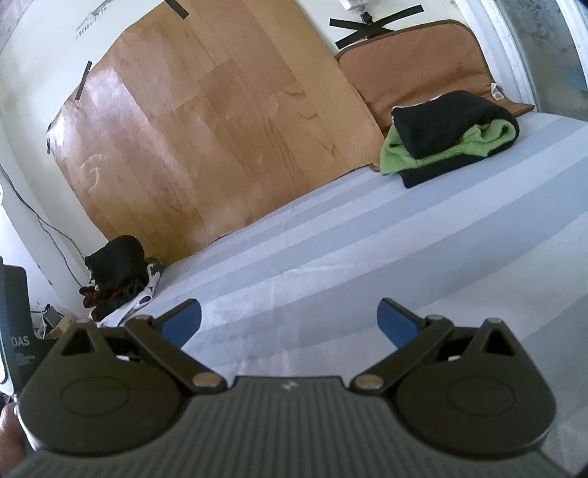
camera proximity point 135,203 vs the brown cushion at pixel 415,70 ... The brown cushion at pixel 415,70.
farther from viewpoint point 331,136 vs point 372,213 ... Point 331,136.
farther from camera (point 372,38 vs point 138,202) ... Point 138,202.
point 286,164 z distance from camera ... 573 mm.
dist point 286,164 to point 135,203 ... 408 mm.
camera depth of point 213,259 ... 524 mm.
